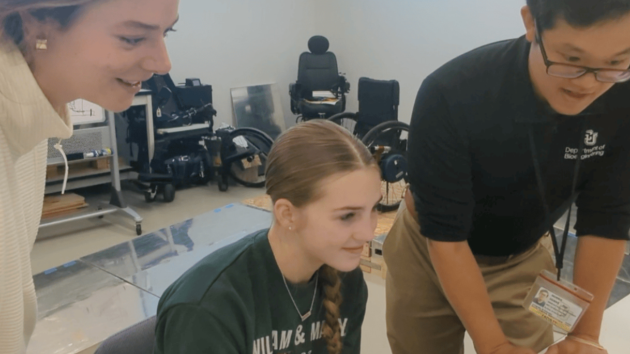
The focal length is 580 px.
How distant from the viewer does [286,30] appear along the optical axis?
639 cm

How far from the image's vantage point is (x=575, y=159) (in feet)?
3.94

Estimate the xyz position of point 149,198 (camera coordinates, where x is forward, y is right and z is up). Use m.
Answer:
(4.54, -1.34, -0.18)

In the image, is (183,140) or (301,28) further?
(301,28)

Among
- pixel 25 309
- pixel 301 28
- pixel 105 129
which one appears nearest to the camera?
pixel 25 309

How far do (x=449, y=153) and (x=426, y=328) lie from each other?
1.54 ft

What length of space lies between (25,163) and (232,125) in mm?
5183

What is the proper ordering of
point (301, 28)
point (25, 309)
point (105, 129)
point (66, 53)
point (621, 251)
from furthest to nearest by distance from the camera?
point (301, 28) → point (105, 129) → point (621, 251) → point (25, 309) → point (66, 53)

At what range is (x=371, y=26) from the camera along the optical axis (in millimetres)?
6214

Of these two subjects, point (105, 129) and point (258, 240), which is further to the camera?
point (105, 129)

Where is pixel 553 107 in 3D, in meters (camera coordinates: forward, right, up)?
(1.13, 0.44, 0.13)

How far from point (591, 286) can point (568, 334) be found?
5.5 inches

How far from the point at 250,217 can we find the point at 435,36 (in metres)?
2.91

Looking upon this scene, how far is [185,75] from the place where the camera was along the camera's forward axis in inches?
215

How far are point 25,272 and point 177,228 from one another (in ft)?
9.65

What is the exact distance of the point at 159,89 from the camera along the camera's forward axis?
15.1 ft

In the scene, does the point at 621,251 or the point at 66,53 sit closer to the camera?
the point at 66,53

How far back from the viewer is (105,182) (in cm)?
447

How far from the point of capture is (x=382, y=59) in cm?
620

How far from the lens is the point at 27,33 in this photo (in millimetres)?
652

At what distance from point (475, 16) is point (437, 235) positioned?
4.73m

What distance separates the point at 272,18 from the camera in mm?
6207

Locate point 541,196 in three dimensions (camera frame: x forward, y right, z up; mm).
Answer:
(1214, 454, -39)
